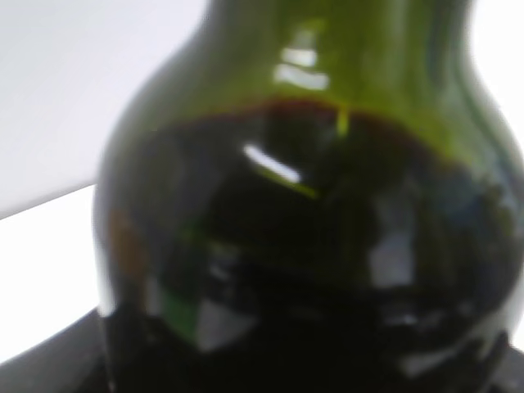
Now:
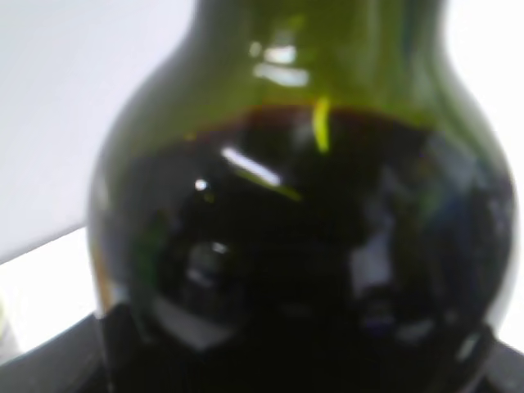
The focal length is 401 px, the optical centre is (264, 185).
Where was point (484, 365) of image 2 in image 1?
on the gripper
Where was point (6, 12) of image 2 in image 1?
out of view
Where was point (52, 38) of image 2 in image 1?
out of view
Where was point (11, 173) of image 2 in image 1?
out of view
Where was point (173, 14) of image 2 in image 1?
out of view
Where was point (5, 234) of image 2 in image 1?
out of view
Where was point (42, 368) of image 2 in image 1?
on the gripper
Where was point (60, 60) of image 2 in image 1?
out of view
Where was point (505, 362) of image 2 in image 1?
on the gripper
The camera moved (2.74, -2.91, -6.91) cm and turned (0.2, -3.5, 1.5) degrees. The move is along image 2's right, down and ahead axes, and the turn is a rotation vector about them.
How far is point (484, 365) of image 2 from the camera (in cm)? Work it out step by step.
Same point in image 1: it moves with the camera, so can't triangulate
Depth ≈ 7.0 cm
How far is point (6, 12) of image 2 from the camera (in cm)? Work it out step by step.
Same point in image 1: out of view, so can't triangulate
Depth ≈ 26.5 cm
